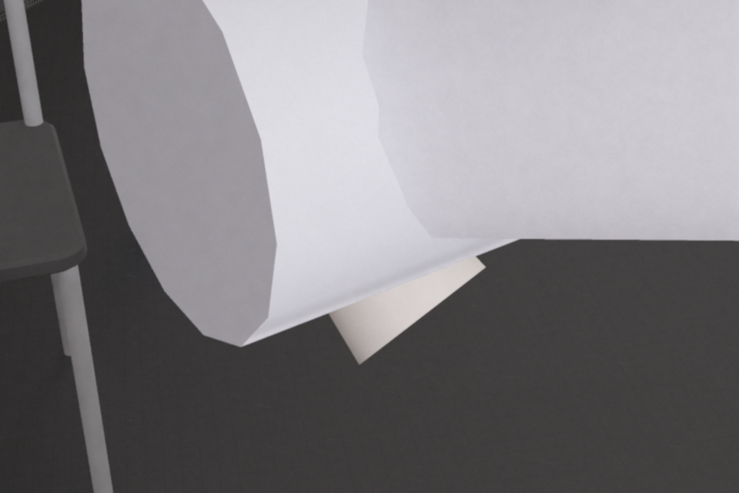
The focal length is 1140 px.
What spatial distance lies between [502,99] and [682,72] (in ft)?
0.099

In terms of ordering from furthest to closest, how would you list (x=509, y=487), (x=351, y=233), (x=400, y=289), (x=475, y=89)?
1. (x=509, y=487)
2. (x=400, y=289)
3. (x=351, y=233)
4. (x=475, y=89)

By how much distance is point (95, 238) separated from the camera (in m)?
2.366

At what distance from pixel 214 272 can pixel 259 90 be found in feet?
0.151

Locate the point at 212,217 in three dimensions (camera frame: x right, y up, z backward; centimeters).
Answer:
(-2.8, 0.5, -20.6)

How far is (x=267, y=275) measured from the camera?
0.193 m

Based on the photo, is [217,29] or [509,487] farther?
[509,487]

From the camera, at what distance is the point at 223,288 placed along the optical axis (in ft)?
0.695

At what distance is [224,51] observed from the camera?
0.180 meters

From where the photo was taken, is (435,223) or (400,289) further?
(400,289)

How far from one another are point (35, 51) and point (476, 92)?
10.432 ft

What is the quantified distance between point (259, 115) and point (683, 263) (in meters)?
2.235

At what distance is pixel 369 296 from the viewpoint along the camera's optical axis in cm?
22.6

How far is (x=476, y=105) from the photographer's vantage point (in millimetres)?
175

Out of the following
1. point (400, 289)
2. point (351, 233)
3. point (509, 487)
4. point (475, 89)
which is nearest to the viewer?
point (475, 89)

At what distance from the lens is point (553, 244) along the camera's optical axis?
7.766ft

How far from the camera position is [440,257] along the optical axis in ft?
0.728

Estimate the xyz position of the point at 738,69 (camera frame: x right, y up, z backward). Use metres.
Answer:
(0.047, 0.022, -0.144)

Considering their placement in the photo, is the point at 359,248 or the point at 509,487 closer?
the point at 359,248

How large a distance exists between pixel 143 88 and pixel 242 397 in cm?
176.9

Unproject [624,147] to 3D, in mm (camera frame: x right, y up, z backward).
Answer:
(36, 14, -161)

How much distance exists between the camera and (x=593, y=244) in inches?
93.26

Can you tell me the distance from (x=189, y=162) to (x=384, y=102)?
41mm
